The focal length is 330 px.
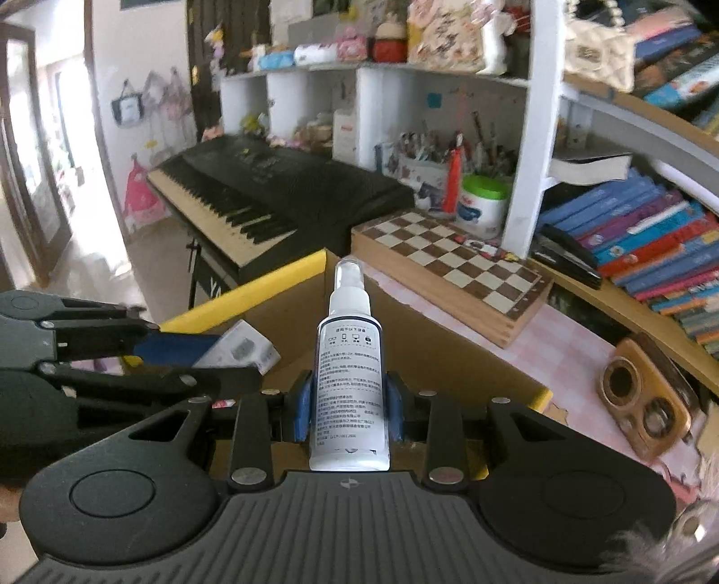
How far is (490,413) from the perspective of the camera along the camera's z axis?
0.08m

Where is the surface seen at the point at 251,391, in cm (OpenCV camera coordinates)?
(-4.9, 4.8, 16.5)

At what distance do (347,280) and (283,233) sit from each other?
1.344 feet

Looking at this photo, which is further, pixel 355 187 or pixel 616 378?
pixel 355 187

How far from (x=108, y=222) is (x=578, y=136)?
10.033ft

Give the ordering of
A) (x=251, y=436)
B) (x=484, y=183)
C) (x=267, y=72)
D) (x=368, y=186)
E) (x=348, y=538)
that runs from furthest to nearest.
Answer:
(x=267, y=72), (x=368, y=186), (x=484, y=183), (x=251, y=436), (x=348, y=538)

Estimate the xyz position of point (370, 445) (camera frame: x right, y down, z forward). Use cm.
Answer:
(0.8, 4.9, 10.5)

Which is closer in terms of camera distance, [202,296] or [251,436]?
[251,436]

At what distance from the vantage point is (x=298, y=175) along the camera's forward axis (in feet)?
2.30

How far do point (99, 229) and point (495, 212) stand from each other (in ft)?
10.02

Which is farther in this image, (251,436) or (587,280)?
(587,280)

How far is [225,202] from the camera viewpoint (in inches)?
26.76

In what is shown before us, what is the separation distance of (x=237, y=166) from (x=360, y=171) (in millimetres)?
357

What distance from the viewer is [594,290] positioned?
0.41m

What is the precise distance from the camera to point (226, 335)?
0.609ft

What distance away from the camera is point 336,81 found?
948mm

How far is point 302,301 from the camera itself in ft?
1.08

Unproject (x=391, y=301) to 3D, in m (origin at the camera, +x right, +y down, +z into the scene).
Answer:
(0.037, 0.002, 0.276)

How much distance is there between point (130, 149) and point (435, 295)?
2372 mm

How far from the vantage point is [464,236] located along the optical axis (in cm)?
49.6

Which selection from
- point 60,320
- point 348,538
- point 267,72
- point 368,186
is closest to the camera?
point 348,538

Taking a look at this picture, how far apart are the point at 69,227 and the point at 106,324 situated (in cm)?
340.9

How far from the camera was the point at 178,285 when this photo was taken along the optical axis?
1.68m
